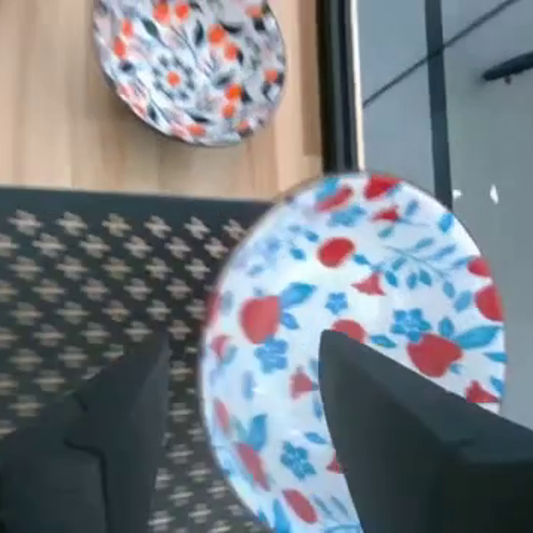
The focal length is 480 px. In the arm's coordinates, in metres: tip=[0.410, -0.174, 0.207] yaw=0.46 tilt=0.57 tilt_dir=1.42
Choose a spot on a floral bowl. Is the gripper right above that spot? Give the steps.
Floral bowl: pixel (391, 282)
Where the gripper would land: (204, 345)
Offset right in the picture ~ 0.086 m
Offset up in the picture ~ 0.021 m
Picture right, in the arm's axes = (cos(yaw), sin(yaw)) = (cos(0.46), sin(0.46)) = (0.896, 0.444)
Picture up, in the arm's axes = (-sin(yaw), cos(yaw)) = (-0.444, 0.896)
Move = offset right * picture right + offset up * picture up = 0.086 * (0.896, 0.444) + 0.021 * (-0.444, 0.896) = (0.068, 0.057) m
Goal = tip + move = (0.410, -0.174) + (0.068, 0.057) = (0.478, -0.117) m
Distance to move = sqrt(0.068**2 + 0.057**2) = 0.089 m
Lined up (within 0.02 m)? 0.089 >= 0.02, so no
